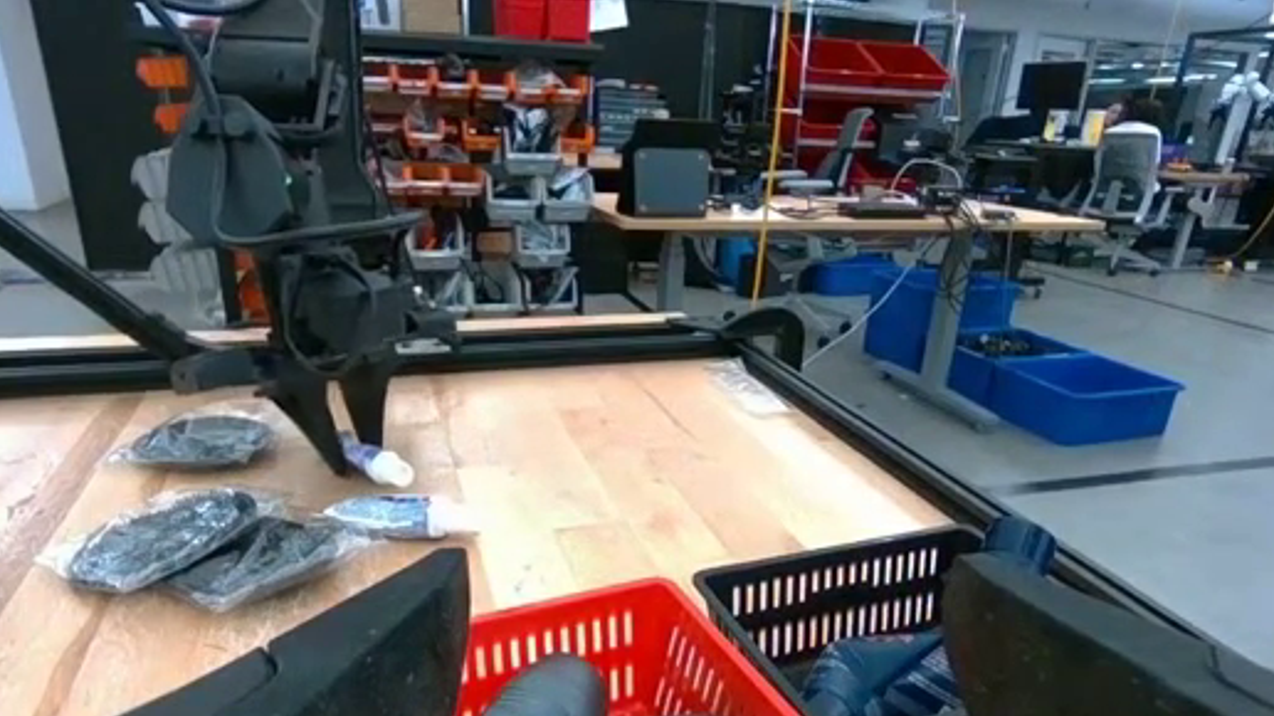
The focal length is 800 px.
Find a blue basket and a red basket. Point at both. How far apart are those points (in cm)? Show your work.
Blue basket: at (1077, 398), depth ≈ 276.4 cm
Red basket: at (677, 672), depth ≈ 31.8 cm
Gap across the image ≈ 158.7 cm
Depth gap = 276.4 − 31.8 = 244.6 cm
Distance = √(gap across the image² + depth gap²) = √(158.7² + 244.6²) = 291.6 cm
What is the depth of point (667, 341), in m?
0.80
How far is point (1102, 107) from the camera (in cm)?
499.6
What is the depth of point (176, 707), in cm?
6.2
